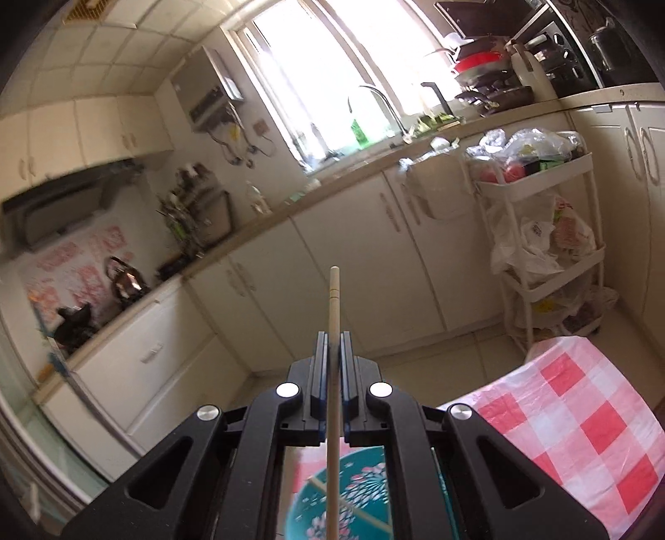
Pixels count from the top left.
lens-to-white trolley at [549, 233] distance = 18.1 inches
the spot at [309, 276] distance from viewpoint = 40.1 inches
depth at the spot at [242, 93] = 47.5 inches
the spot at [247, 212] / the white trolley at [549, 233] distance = 61.2 inches
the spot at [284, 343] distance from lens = 48.5 inches
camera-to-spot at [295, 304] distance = 43.3 inches
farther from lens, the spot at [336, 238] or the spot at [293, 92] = the spot at [293, 92]
